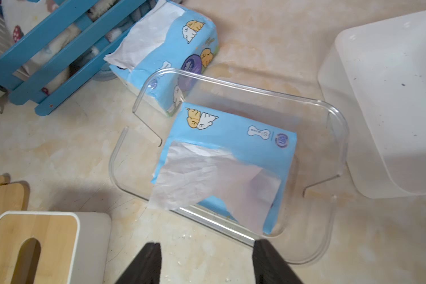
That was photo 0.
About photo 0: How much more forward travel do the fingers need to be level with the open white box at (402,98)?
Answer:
about 7.4 inches
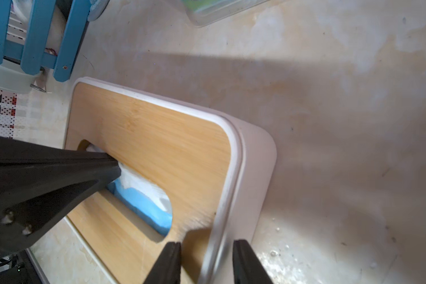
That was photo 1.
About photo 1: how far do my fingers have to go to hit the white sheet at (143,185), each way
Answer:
1.6 inches to the left; 0.4 inches up; 1.5 inches forward
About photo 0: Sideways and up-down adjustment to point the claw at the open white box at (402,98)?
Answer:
10.0 inches to the right; 1.2 inches up
